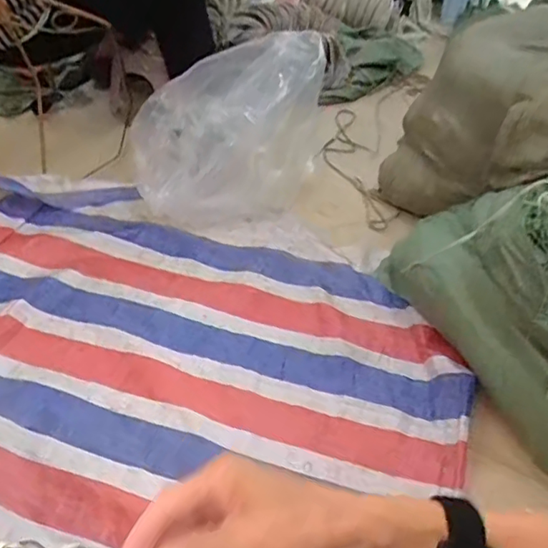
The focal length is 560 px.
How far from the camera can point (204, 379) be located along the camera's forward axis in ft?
3.226

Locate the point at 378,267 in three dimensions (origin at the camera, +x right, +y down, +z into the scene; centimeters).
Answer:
(21.9, -1.3, 118.2)

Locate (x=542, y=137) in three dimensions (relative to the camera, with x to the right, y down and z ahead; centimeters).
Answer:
(45.8, -23.3, 96.2)

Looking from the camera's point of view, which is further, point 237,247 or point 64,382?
point 237,247

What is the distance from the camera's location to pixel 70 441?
34.61 inches

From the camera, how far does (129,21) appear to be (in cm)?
139.9

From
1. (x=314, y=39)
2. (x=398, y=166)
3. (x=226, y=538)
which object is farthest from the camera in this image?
(x=398, y=166)

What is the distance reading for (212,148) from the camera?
45.39 inches

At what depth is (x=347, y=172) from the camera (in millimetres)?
1434

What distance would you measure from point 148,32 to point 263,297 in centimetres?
80.0

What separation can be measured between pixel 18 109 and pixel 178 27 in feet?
1.683

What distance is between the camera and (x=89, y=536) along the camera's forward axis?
2.564 feet

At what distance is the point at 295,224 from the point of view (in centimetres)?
129.4

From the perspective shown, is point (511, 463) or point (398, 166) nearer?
point (511, 463)

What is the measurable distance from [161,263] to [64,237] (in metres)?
0.213

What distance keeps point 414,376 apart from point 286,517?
747 millimetres

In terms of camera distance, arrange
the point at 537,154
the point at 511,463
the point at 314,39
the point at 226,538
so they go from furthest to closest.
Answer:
the point at 314,39 > the point at 537,154 > the point at 511,463 > the point at 226,538

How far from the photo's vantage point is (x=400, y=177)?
1.266 metres

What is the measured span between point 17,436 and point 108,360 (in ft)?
0.626

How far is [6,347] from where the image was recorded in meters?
1.003

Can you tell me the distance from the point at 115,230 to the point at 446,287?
69.6cm

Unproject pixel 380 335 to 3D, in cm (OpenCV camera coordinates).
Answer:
(20.2, 11.6, 107.0)

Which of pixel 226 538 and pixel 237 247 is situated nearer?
pixel 226 538
